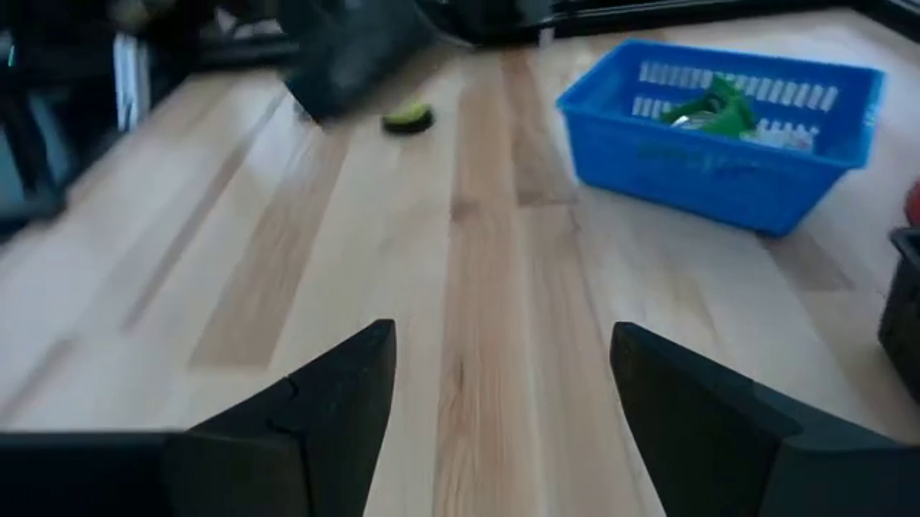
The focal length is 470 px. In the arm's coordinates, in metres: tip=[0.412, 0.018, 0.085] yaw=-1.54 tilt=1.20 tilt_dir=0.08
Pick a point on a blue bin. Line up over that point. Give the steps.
Blue bin: pixel (749, 184)
Going straight down, the gripper lands at: (519, 504)
Offset right in the image ≈ 0.132 m
Offset up in the image ≈ 0.138 m
Image right, in the arm's axes = (cos(yaw), sin(yaw)) = (cos(-1.54), sin(-1.54)) = (0.031, -1.000)
Image up, in the arm's axes = (-sin(yaw), cos(yaw)) = (1.000, 0.031)
Move = offset right · image right + offset up · image up = 0.132 · (0.031, -1.000) + 0.138 · (1.000, 0.031) = (0.142, -0.128) m
New position = tip + move = (0.412, 0.018) + (0.142, -0.128) = (0.554, -0.110) m
Distance to move = √(0.142² + (-0.128)²) = 0.191 m
Lined up to begin with (within 0.02 m)? 0.191 ≥ 0.02, so no
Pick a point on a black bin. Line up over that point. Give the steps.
Black bin: pixel (899, 329)
Going straight down, the gripper lands at: (519, 504)
Offset right in the image ≈ 0.158 m
Offset up in the image ≈ 0.053 m
Image right, in the arm's axes = (cos(yaw), sin(yaw)) = (cos(-1.54), sin(-1.54)) = (0.031, -1.000)
Image up, in the arm's axes = (-sin(yaw), cos(yaw)) = (1.000, 0.031)
Move = offset right · image right + offset up · image up = 0.158 · (0.031, -1.000) + 0.053 · (1.000, 0.031) = (0.058, -0.156) m
New position = tip + move = (0.412, 0.018) + (0.058, -0.156) = (0.470, -0.138) m
Distance to move = √(0.058² + (-0.156)²) = 0.166 m
Lined up to begin with (within 0.02 m)? 0.166 ≥ 0.02, so no
